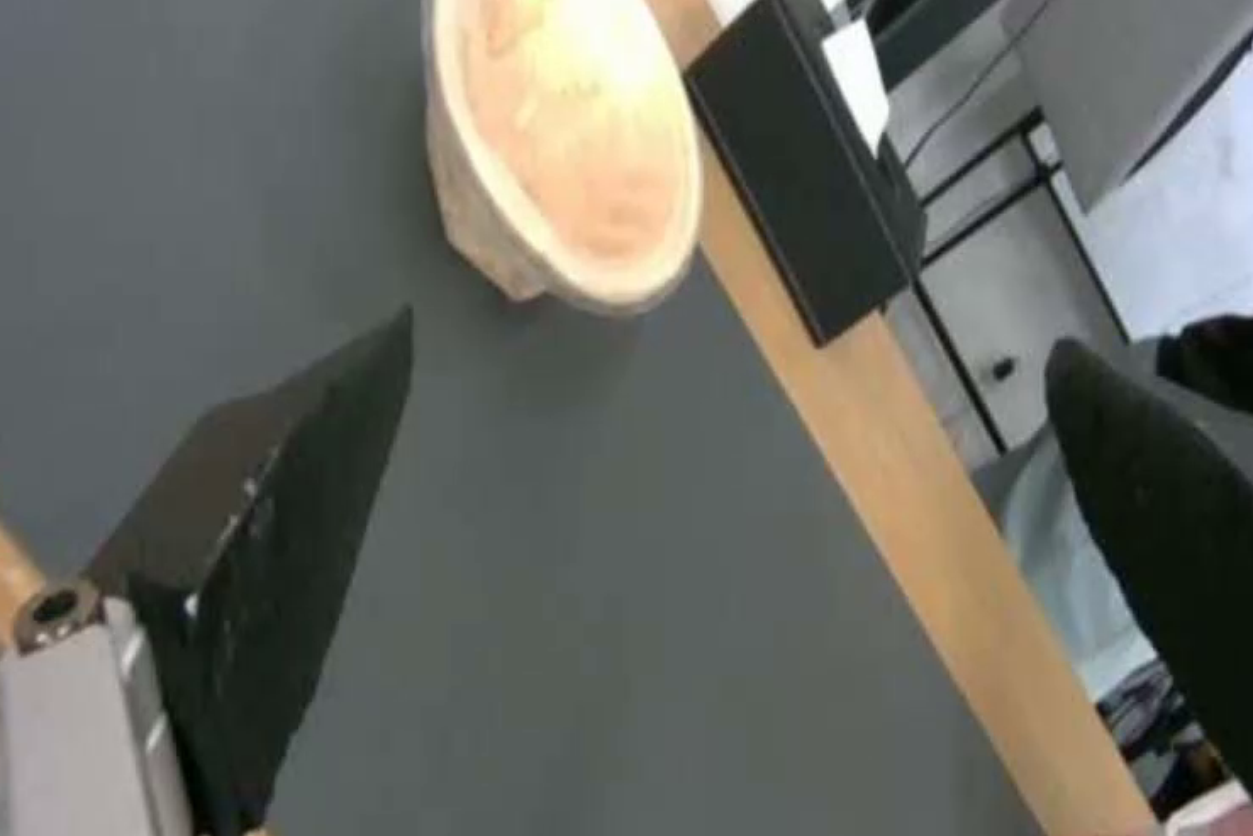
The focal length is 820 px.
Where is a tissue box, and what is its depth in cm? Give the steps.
Pixel: (801, 168)
Opposite edges: (738, 193), (862, 134)
Size in the image = sqrt((862 - 738)^2 + (193 - 134)^2) = 137 px
Real size ≈ 9.8 cm
Distance from the camera = focal length * real size / size in the image = 820 * 9.8 / 137 = 58.7 cm
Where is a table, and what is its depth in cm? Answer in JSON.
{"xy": [887, 431], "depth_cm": 72.0}
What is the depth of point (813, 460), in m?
0.58
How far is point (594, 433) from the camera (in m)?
0.40
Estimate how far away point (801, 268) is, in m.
0.64
